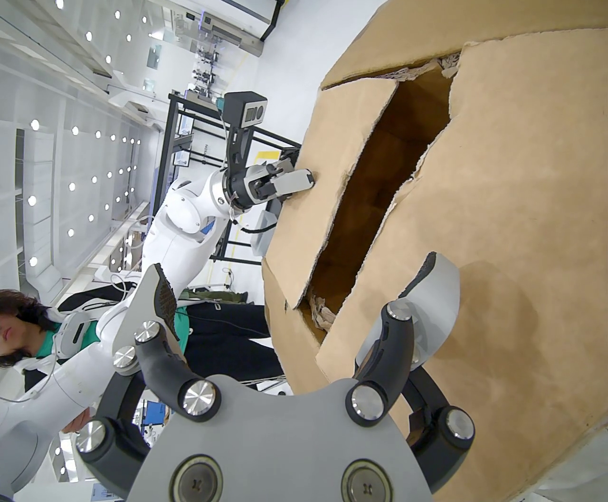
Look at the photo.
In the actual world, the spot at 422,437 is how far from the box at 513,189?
10.4 centimeters
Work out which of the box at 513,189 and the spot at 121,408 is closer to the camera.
the spot at 121,408
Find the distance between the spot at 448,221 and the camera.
11.5 centimeters
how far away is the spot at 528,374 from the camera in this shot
8.0 centimeters
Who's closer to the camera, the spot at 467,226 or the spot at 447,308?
the spot at 447,308
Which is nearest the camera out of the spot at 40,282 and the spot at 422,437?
the spot at 422,437
